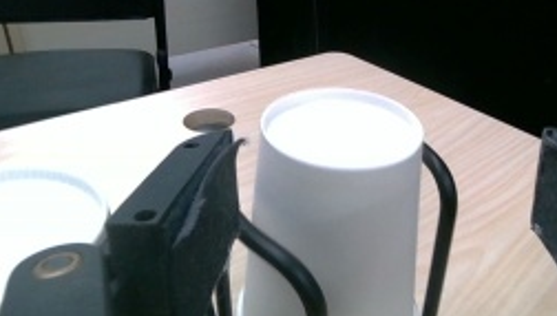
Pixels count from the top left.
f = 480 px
What distance is the spot at <3, 62> from the camera at? Answer in a sentence.
Answer:
The photo places the spot at <3, 62> at a depth of 117.9 cm.
The spot at <40, 140> vs the spot at <284, 211>, which is nearer the lens? Answer in a sentence.
Answer:
In the depth comparison of the spot at <40, 140> and the spot at <284, 211>, the closer one is the spot at <284, 211>.
Give the depth of the spot at <58, 60> relative to the camera. Answer in a sentence.
Answer:
The range from the camera to the spot at <58, 60> is 119.3 cm.
How far is the spot at <7, 43> from where the picture was taken? Answer in a sentence.
Answer:
The photo places the spot at <7, 43> at a depth of 140.9 cm.
How far is the spot at <544, 49> from me, looking through this camera? Answer in a sentence.
Answer:
The depth at the spot at <544, 49> is 99.1 cm.
Does the spot at <135, 16> sit beyond the 50 cm mark from the camera? (Y/N)
Answer:
Y.
Using depth, how far is the spot at <7, 43> from the spot at <135, 16>? Answer in a sentence.
Answer:
The spot at <7, 43> and the spot at <135, 16> are 68.0 cm apart.
